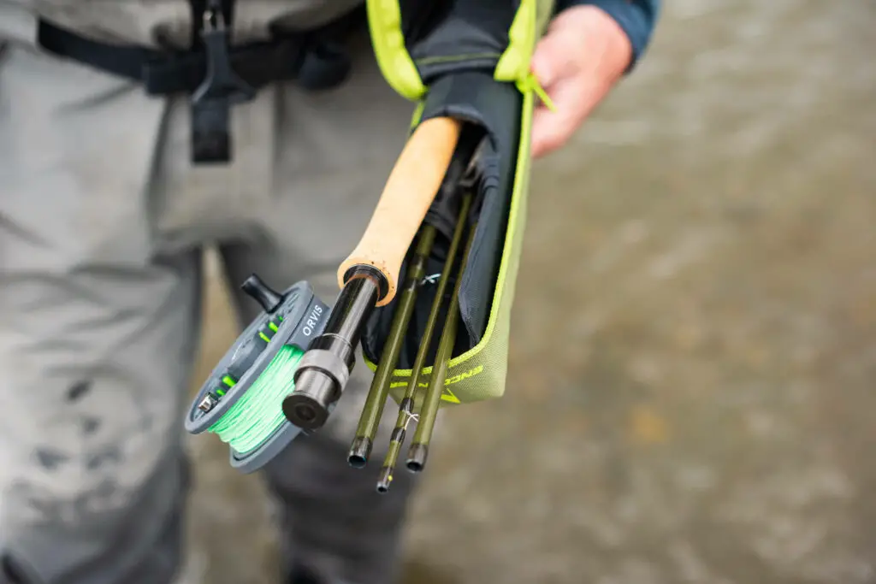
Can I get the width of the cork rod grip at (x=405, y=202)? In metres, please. About 0.03 metres
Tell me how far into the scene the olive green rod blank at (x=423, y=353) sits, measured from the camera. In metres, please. About 0.82 metres
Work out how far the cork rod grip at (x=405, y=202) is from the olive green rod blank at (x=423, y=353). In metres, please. About 0.11 metres
